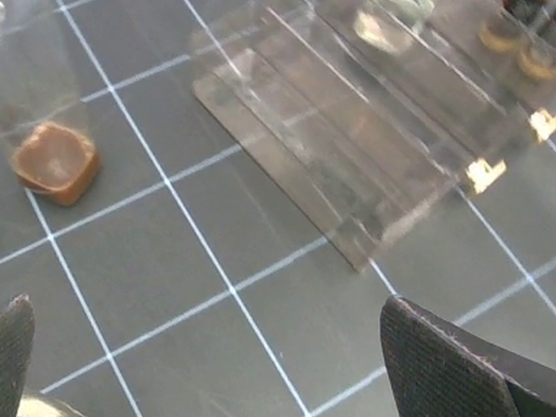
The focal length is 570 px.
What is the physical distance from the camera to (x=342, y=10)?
0.57 meters

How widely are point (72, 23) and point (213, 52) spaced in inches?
5.38

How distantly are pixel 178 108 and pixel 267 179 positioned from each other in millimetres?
104

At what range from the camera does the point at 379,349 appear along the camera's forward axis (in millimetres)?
428

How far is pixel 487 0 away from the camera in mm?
552

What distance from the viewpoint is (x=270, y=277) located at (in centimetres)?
44.2

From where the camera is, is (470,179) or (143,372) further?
(470,179)

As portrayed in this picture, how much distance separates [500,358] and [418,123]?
441mm

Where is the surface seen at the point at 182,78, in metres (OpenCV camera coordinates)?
(-0.087, -0.118, 0.517)

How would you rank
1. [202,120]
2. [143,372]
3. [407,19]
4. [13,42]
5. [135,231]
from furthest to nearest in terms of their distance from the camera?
[407,19]
[202,120]
[135,231]
[143,372]
[13,42]

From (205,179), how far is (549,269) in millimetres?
288

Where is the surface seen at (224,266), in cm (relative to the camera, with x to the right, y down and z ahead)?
(-4.2, 4.5, 44.1)

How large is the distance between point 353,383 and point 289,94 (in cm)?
25.8

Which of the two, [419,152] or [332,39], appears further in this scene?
[332,39]

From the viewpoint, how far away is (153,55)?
0.52 metres

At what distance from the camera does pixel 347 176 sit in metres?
0.49

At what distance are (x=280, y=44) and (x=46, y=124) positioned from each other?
0.26m

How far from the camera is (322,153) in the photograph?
1.633ft

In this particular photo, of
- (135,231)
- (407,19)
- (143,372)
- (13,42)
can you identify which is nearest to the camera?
(13,42)

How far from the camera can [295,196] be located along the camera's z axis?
1.559 ft

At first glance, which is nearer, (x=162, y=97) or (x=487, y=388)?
(x=487, y=388)

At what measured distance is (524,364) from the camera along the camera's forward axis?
0.10 metres

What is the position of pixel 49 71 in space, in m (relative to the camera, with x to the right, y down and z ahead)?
(-0.137, -0.082, 0.332)
